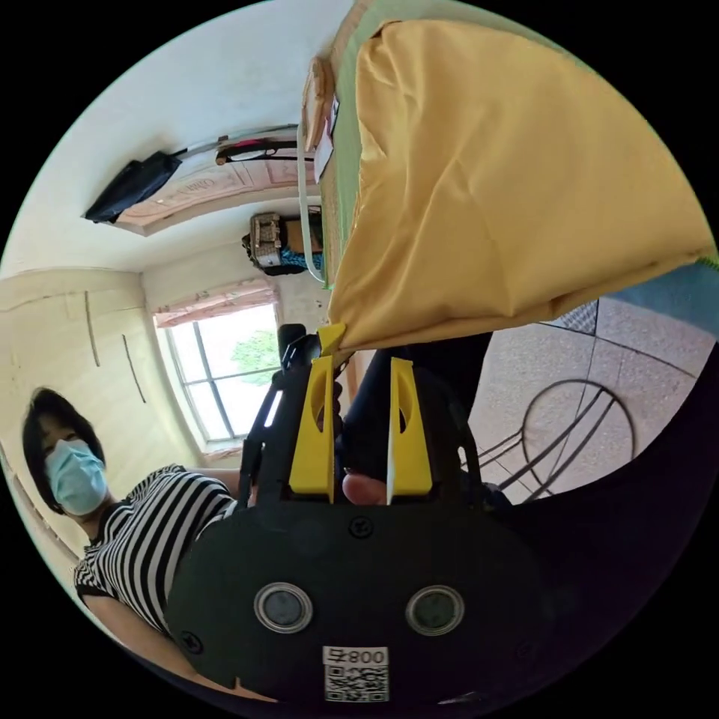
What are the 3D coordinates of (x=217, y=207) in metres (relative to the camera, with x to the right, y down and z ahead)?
(-1.272, -1.373, 1.258)

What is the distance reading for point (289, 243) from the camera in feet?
6.05

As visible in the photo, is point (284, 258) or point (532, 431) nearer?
point (532, 431)

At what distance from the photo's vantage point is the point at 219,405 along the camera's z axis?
293.2 centimetres

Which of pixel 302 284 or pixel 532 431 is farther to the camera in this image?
pixel 302 284

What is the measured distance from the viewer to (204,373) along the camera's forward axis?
2.68m

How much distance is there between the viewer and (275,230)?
1695mm

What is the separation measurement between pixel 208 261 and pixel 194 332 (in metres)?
1.03

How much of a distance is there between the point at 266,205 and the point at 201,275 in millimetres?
1359

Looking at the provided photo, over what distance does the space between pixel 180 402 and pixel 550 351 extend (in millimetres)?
4028

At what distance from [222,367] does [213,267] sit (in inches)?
56.91

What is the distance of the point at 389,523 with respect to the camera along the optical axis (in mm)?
45

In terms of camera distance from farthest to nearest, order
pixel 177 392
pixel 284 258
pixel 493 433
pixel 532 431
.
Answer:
pixel 177 392 → pixel 284 258 → pixel 493 433 → pixel 532 431

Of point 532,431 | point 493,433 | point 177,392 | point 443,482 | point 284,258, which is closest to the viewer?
point 443,482

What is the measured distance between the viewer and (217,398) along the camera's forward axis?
2884 mm

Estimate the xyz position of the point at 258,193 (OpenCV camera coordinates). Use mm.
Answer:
(-918, -1485, 1332)

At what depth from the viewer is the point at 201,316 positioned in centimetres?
223.6

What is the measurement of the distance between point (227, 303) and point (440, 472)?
298.4 centimetres

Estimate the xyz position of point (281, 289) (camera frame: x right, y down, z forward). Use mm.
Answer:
(-1059, -966, 2488)

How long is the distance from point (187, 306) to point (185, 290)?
23.9 cm

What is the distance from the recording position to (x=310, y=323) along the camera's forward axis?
274.1 centimetres

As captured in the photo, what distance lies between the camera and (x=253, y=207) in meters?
1.46

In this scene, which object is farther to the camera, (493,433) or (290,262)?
(290,262)
